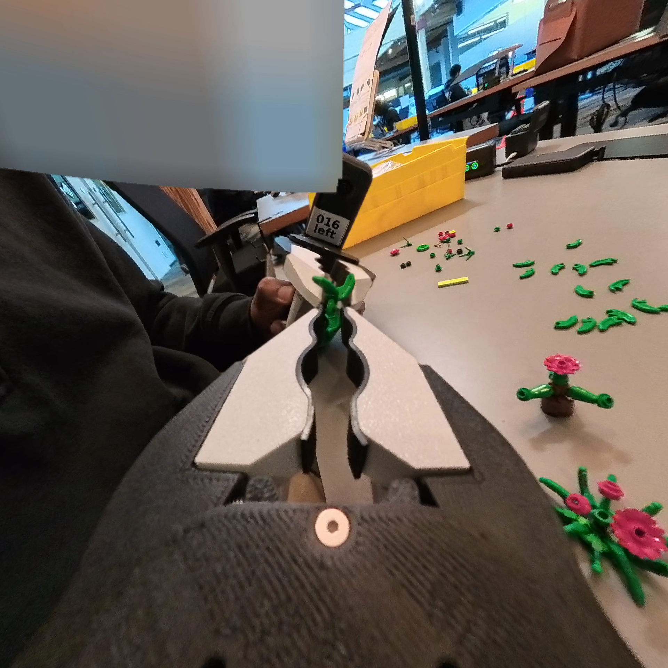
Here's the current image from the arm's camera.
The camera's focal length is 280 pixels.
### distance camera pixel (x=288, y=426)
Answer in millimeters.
Roughly 73 mm.

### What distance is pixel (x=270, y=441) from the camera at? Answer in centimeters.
About 6.9 cm.

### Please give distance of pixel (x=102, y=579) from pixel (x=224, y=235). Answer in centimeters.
It comes to 112.0 cm.

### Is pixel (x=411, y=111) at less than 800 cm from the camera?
Yep.

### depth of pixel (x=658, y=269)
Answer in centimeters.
Depth: 23.1 cm.

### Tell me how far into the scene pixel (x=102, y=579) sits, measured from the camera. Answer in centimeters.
Around 4.7 cm.

